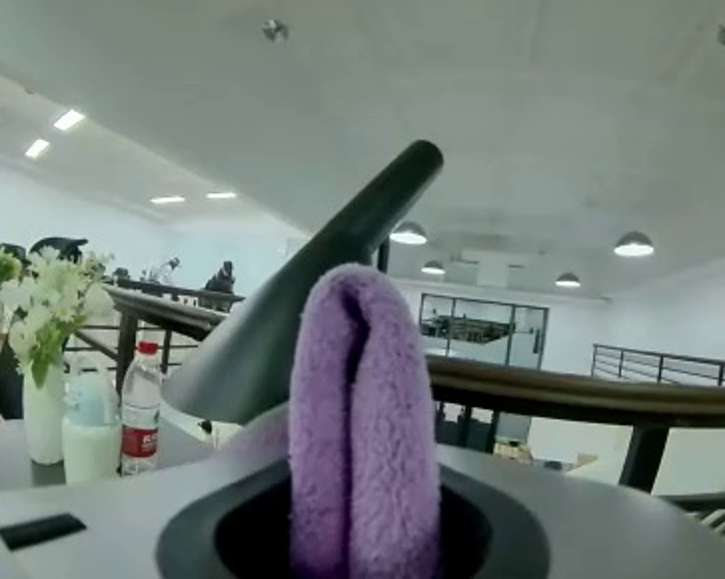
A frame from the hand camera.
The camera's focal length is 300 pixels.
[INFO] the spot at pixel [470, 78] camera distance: 246 centimeters.
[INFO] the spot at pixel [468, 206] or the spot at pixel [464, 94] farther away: The spot at pixel [468, 206].
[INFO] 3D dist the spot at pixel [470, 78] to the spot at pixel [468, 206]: 238 centimeters.
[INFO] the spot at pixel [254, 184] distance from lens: 349 centimeters.
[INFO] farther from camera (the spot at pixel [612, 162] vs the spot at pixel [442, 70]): The spot at pixel [612, 162].
